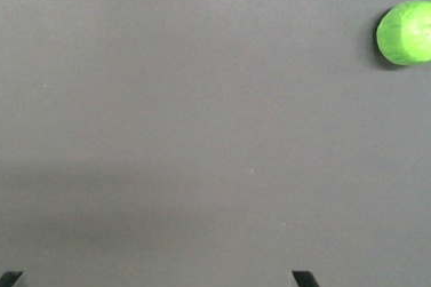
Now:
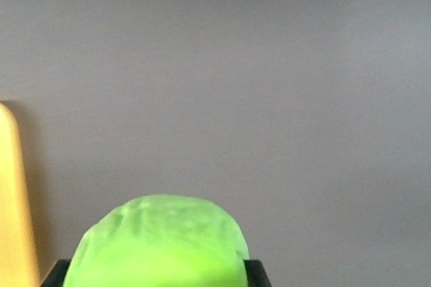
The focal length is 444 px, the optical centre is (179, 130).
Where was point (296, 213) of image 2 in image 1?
[62, 135]
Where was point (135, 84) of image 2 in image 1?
out of view
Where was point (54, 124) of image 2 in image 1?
out of view
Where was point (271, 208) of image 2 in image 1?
[41, 129]
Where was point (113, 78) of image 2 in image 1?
out of view
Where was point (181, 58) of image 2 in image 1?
out of view
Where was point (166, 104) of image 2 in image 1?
out of view
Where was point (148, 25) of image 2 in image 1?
out of view
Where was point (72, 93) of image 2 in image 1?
out of view
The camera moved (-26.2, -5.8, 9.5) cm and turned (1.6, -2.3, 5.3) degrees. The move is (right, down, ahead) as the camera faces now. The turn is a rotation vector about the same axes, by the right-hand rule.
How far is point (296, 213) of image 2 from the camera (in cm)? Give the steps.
Match in image 1: (62, 135)
Lens distortion: small
With the camera's turn undone = (62, 135) rotated by (-1.6, 2.3, -5.3) degrees = (82, 157)
Disparity in x = 82 - 296 = -214 px
Pixels from centre = 82 - 179 = -97 px
Depth = (focal length * move right - pixels from centre * move ahead) / disparity = (444 * (-26.2) - (-97) * 9.5) / (-214) = (-11632.8 - (-921.5)) / (-214) = -10711.3 / (-214) = 50.1 cm
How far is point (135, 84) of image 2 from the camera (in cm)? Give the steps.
Match in image 1: out of view, so can't triangulate
Depth by eye ~ 48.5 cm
